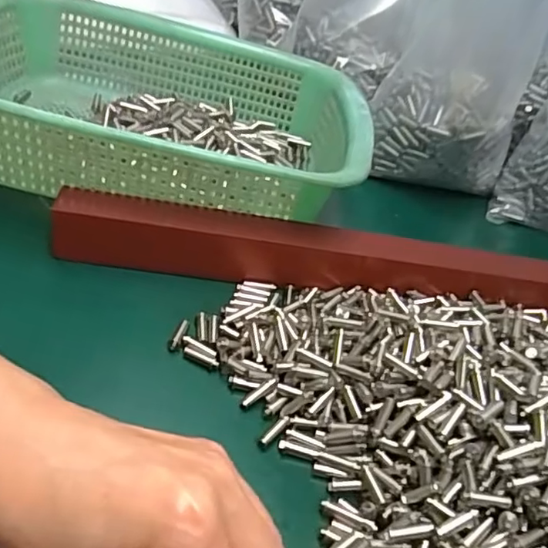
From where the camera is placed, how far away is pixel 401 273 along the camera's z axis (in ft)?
1.222

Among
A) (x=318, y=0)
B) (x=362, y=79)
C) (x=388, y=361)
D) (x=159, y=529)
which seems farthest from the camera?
(x=318, y=0)

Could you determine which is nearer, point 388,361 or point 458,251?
point 388,361

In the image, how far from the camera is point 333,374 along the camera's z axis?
300 mm

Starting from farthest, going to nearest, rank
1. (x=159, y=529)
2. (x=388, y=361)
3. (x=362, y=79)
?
(x=362, y=79), (x=388, y=361), (x=159, y=529)

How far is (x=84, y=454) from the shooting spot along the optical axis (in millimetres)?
182

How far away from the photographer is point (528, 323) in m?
0.348

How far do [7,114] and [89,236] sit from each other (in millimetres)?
80

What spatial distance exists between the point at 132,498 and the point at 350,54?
46.2 centimetres

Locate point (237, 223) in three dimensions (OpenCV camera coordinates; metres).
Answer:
(-0.023, -0.032, 0.359)

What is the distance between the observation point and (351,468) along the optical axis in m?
0.271

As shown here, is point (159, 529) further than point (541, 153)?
No

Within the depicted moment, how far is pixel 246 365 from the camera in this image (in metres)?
0.312

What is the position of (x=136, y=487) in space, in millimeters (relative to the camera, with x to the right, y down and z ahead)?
(-42, 66, 175)

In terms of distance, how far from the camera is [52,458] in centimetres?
17.9

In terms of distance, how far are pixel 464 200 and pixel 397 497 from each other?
33.7cm

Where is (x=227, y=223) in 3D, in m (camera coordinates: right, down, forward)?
(-0.029, -0.032, 0.358)

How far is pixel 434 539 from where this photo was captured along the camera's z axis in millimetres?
235

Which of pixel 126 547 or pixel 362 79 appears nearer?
pixel 126 547

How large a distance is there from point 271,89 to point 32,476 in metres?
0.411

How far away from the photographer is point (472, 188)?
0.516m

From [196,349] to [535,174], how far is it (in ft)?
1.135

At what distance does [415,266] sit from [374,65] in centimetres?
25.8
